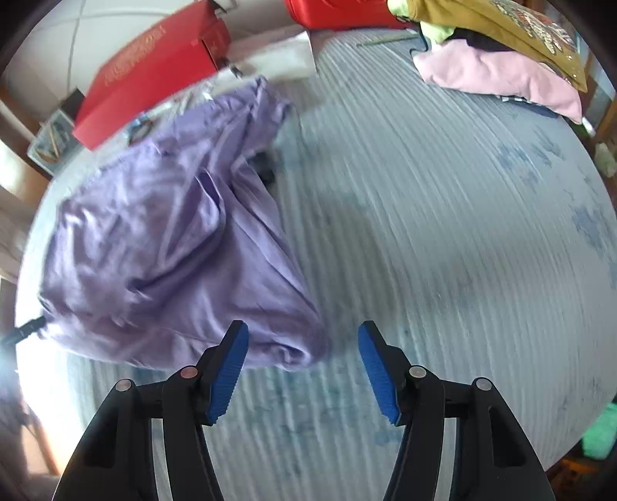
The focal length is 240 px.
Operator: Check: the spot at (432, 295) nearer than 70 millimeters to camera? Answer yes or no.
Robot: no
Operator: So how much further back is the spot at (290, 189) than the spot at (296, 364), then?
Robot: 59 millimeters
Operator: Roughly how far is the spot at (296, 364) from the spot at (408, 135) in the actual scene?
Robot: 224 millimeters
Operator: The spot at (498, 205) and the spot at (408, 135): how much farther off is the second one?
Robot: 38 millimeters
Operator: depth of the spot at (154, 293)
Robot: 153 millimeters
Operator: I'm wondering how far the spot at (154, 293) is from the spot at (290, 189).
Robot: 139 millimeters
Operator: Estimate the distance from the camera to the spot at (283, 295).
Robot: 146 millimeters
